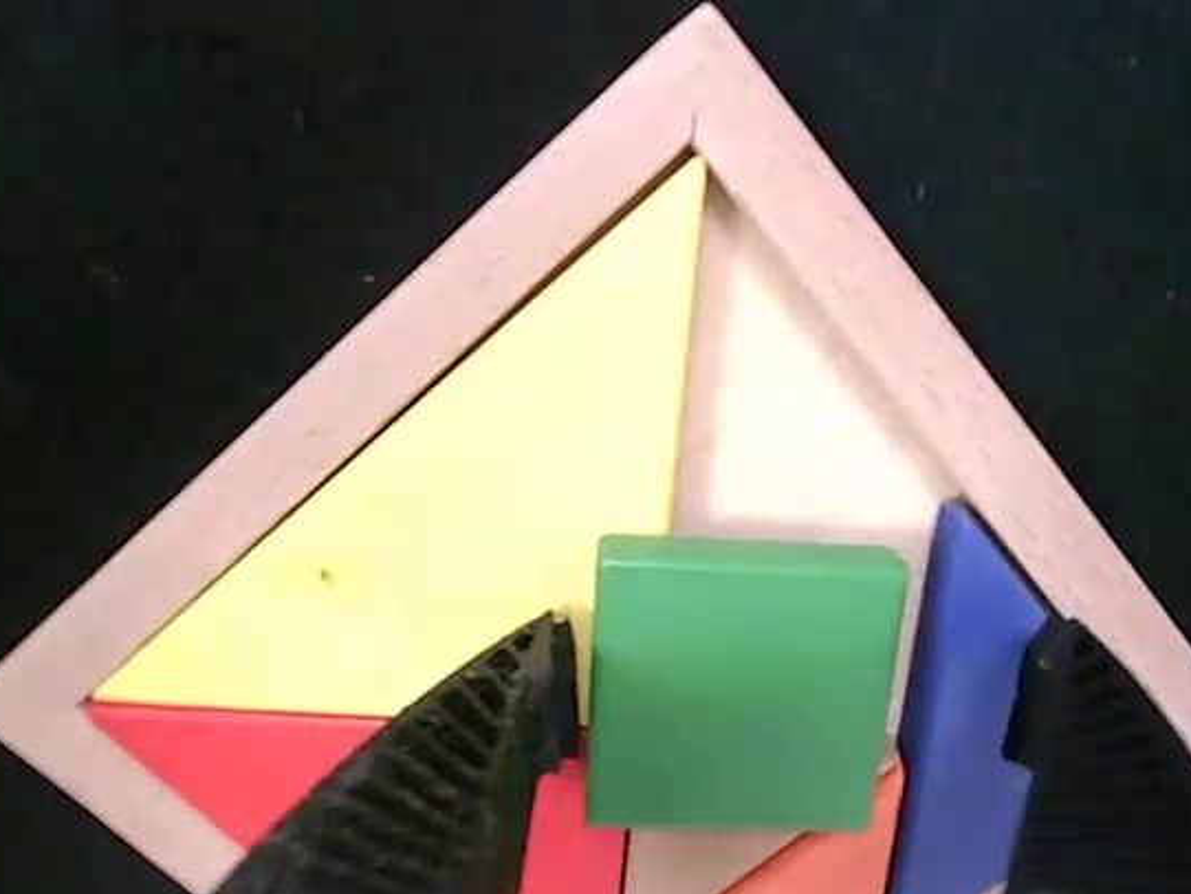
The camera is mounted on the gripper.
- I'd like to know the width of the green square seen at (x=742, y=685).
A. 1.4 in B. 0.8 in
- A
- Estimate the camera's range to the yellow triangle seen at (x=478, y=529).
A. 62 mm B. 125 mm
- B
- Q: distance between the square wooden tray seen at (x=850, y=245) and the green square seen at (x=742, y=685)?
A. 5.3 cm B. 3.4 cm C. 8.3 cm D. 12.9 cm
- A
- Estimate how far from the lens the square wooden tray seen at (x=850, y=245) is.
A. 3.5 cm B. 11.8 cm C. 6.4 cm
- B
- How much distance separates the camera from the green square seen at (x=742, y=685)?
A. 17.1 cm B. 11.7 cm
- B
